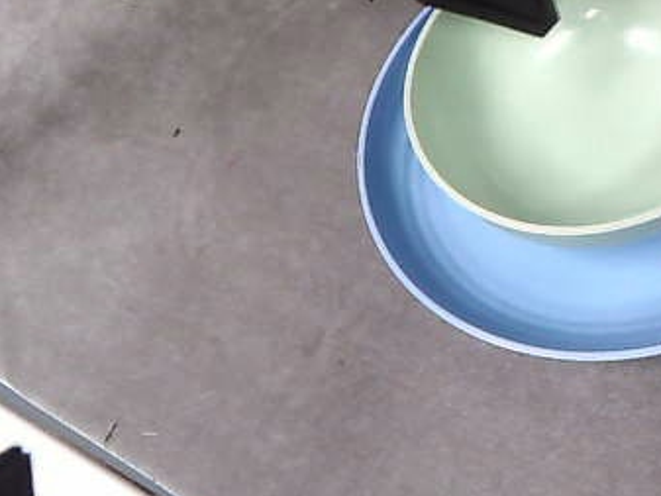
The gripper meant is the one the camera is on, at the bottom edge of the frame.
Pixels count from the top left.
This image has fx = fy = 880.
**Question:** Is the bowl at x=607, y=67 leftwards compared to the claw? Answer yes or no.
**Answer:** No.

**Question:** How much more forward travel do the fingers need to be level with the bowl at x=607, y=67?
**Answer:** Approx. 27.6 cm.

